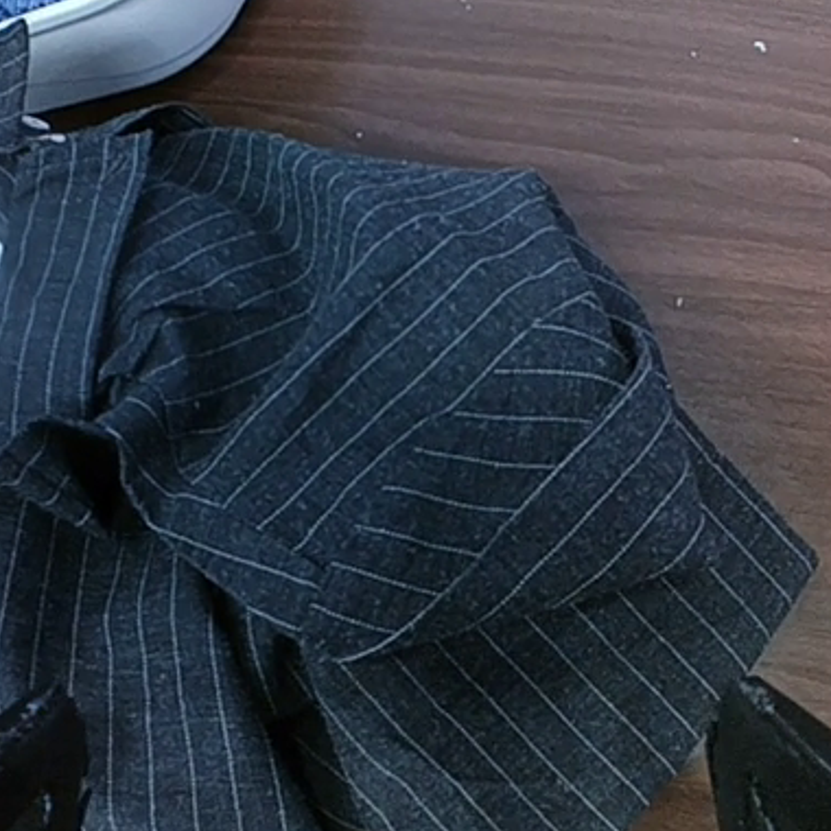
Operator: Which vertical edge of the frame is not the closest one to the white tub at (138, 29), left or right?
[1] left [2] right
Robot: [2]
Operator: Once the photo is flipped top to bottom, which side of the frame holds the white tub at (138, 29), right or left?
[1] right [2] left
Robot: [2]
